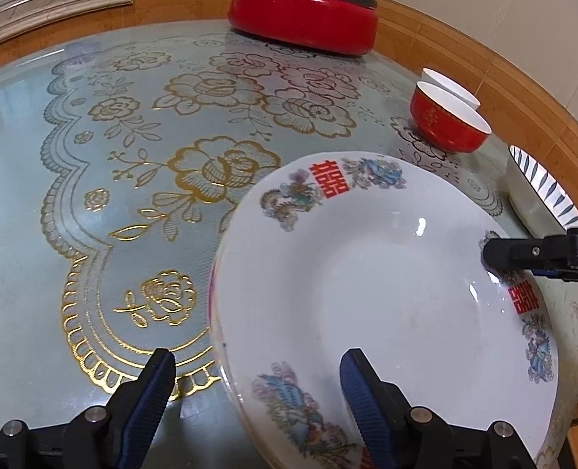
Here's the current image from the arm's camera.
Q1. quick q: the spot at pixel (341,105) under 20 cm from the cam?
a) Yes
b) No
A1. b)

Q2. Measure the straight-line distance from the spot at pixel (73,96) to the spot at pixel (341,105).
a) 47.3 cm
b) 21.4 cm
c) 31.8 cm
A2. c)

Q3. Judge whether the spot at pixel (394,290) lies more than 9 cm away from the camera.
a) No
b) Yes
A3. b)

Q4. Guess how far the spot at pixel (330,452) is from the lens.
a) 12.5 cm
b) 7.5 cm
c) 35.5 cm
d) 21.1 cm
A4. b)

Q5. Looking at this photo, what's the depth of the spot at pixel (73,96)?
a) 44.4 cm
b) 75.1 cm
c) 26.2 cm
A5. c)

Q6. Give the range difference of the spot at pixel (179,159) relative to the spot at pixel (298,441).
a) 30.6 cm
b) 14.0 cm
A6. b)

Q7. please estimate depth for the spot at pixel (100,244)
a) 5.3 cm
b) 15.3 cm
c) 9.0 cm
A7. b)

Q8. Determine the distance from the spot at pixel (298,441) to the spot at pixel (100,244).
a) 30.8 cm
b) 14.9 cm
A8. b)

